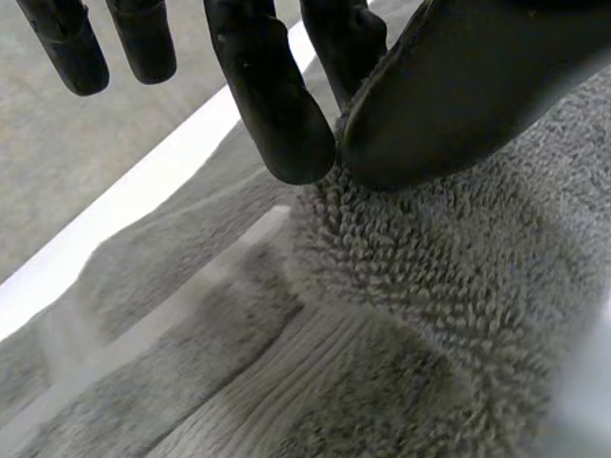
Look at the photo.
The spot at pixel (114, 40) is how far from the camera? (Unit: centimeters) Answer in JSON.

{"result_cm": 62.4}

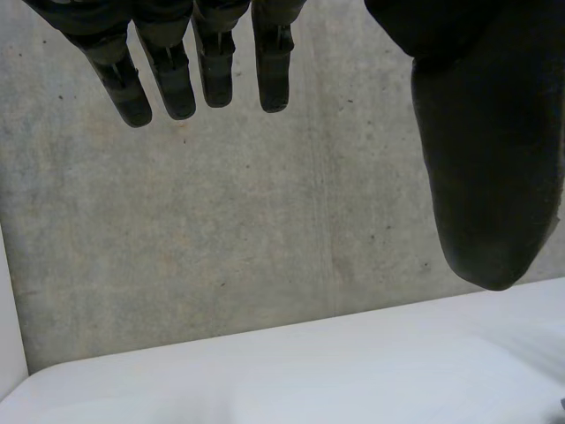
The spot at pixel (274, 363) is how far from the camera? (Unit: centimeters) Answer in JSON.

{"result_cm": 54.0}

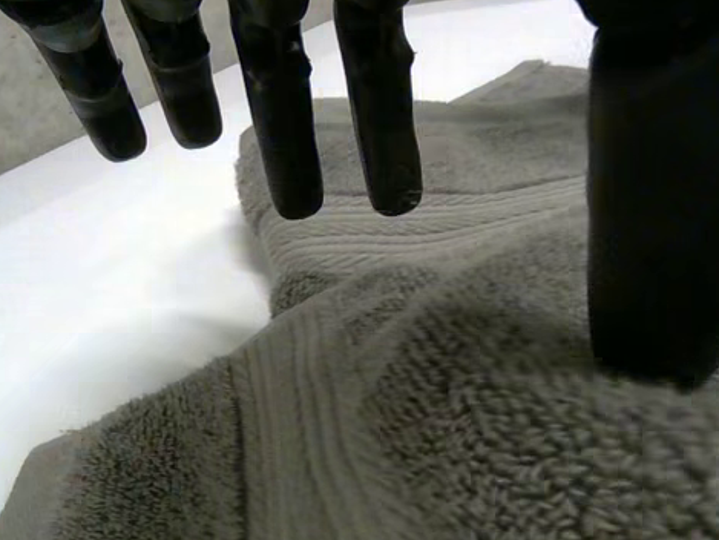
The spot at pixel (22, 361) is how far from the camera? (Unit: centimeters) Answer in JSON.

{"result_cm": 22.4}

